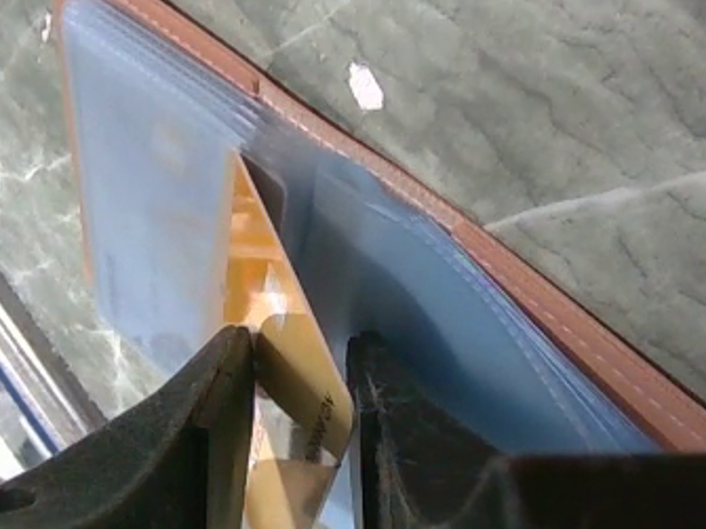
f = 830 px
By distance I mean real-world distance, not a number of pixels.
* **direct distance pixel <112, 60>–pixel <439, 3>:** 8.7 centimeters
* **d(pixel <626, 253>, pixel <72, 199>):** 17.3 centimeters
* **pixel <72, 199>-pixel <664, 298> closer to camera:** pixel <664, 298>
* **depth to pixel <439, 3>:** 11.0 centimeters
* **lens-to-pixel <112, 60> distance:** 17.1 centimeters
